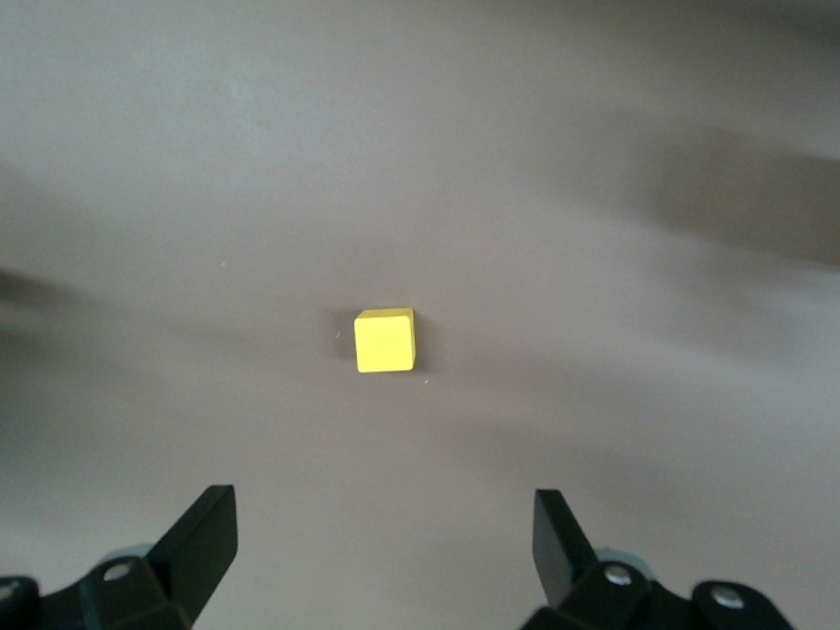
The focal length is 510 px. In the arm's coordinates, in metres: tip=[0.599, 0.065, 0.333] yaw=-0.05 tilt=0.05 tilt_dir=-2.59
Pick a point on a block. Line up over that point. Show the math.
Block: at (383, 328)
Spot straight below the gripper: (424, 327)
Offset right in the picture ~ -0.033 m
Offset up in the picture ~ 0.007 m
Picture right, in the arm's axes = (cos(yaw), sin(yaw)) = (cos(-0.05), sin(-0.05)) = (0.999, -0.050)
Picture up, in the arm's axes = (-sin(yaw), cos(yaw)) = (0.050, 0.999)
Move = offset right * picture right + offset up * picture up = -0.033 * (0.999, -0.050) + 0.007 * (0.050, 0.999) = (-0.033, 0.009) m
Target = tip + move = (0.599, 0.065) + (-0.033, 0.009) = (0.566, 0.074) m
Distance to move = sqrt((-0.033)**2 + 0.009**2) = 0.034 m
Lined up to begin with (within 0.02 m)? 0.034 >= 0.02, so no
